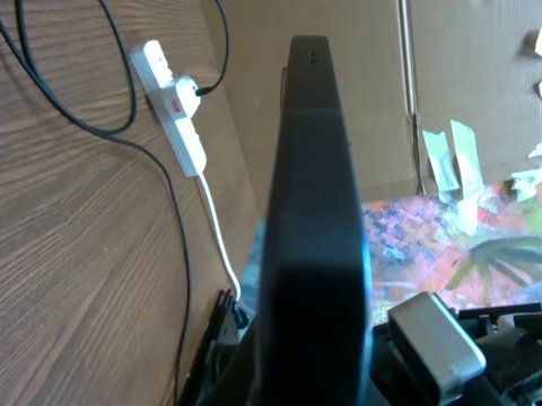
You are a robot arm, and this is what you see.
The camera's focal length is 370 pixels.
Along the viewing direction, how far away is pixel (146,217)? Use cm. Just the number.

46.7

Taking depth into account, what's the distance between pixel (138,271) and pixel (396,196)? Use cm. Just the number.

72.7

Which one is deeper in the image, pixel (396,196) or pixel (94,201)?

pixel (396,196)

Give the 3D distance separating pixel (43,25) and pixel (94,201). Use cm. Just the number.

17.3

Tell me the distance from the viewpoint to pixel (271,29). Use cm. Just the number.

84.9

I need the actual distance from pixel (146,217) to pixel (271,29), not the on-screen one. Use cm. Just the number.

59.0

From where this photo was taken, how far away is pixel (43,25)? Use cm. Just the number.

35.0

